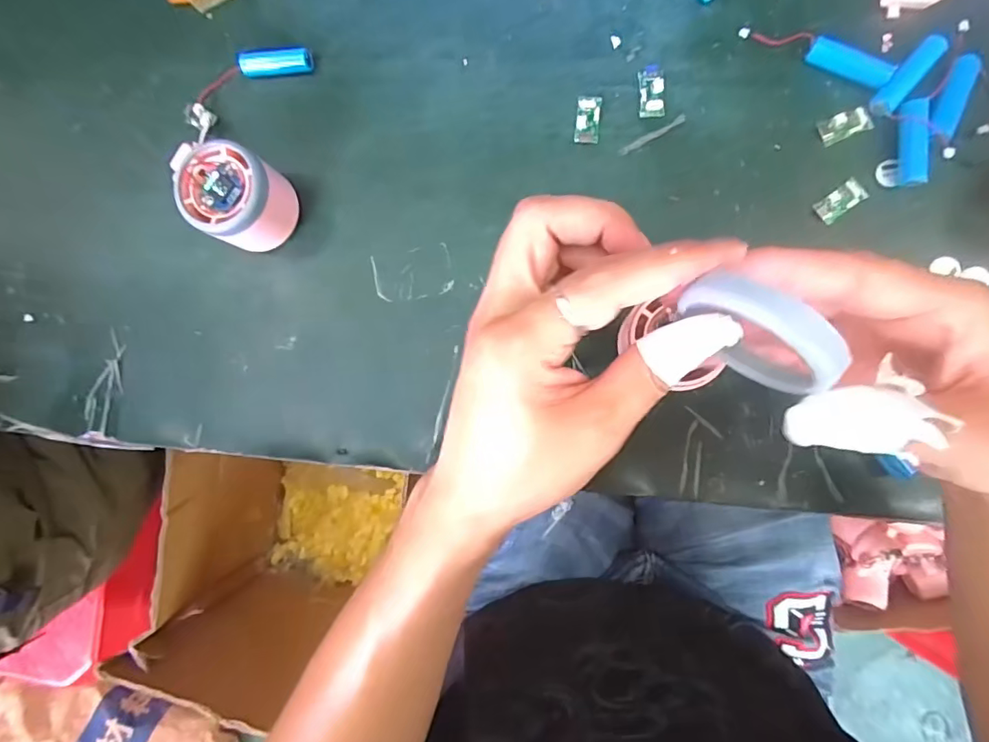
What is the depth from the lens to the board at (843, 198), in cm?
31.6
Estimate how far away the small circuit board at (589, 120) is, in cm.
33.6
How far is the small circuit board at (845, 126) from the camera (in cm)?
31.6
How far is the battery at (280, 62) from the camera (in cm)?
35.4
